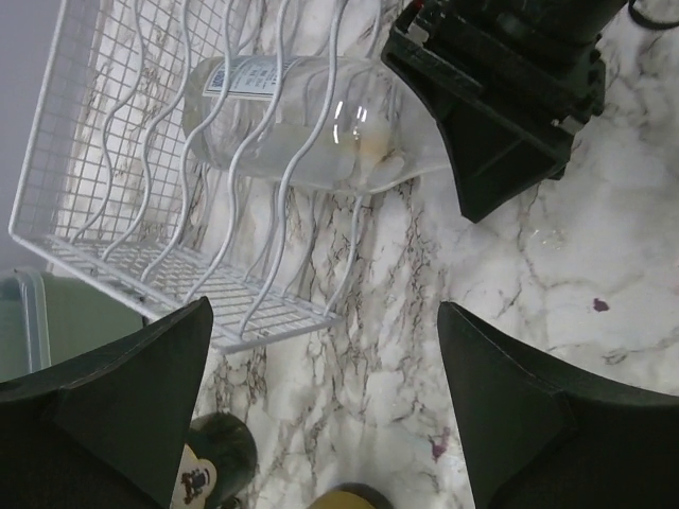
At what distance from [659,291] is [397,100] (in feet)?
0.731

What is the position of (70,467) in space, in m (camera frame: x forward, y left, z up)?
(0.072, 0.048, -0.036)

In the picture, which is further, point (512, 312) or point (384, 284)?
point (384, 284)

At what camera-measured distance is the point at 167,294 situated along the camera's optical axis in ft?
0.852

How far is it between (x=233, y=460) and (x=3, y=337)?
0.669 ft

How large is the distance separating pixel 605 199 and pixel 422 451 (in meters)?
0.217

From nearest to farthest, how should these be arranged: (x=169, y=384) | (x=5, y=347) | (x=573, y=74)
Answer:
(x=169, y=384) → (x=573, y=74) → (x=5, y=347)

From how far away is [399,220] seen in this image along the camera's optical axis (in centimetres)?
32.3

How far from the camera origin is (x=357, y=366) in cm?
33.4

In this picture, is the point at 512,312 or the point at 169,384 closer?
the point at 169,384

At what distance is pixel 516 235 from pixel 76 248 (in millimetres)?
308

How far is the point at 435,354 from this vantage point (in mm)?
308

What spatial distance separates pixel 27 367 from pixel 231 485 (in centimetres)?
18.8

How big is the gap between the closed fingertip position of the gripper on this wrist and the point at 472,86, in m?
0.119

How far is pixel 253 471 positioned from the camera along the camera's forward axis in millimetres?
369

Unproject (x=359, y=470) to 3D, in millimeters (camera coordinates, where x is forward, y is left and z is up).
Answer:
(330, -13, -168)

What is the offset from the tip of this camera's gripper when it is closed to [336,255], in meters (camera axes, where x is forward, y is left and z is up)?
(0.196, -0.002, 0.023)

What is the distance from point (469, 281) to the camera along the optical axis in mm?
299

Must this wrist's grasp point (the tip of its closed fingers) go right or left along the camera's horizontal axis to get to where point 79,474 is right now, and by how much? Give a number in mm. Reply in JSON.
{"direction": "left", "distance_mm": 41}

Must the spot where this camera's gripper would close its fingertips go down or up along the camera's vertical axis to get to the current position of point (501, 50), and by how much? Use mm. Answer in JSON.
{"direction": "up", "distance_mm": 106}

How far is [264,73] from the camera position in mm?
271

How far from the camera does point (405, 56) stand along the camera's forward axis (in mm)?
183

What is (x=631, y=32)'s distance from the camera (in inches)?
10.32

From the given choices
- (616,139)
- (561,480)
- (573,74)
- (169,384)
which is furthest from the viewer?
(616,139)

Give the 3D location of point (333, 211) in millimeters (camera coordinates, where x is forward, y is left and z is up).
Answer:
(348, 8, 40)

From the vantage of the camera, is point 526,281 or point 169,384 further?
point 526,281

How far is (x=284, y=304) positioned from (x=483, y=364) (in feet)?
0.832
